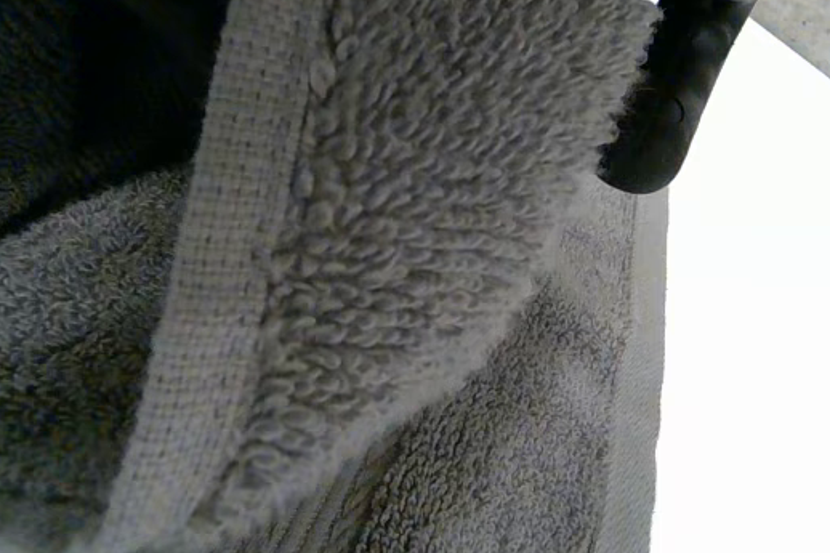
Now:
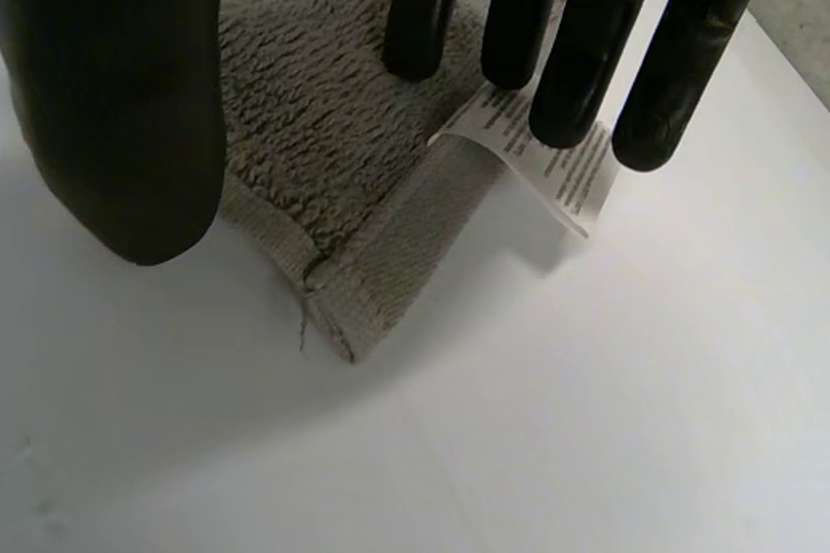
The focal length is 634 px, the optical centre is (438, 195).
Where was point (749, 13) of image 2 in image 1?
[753, 22]
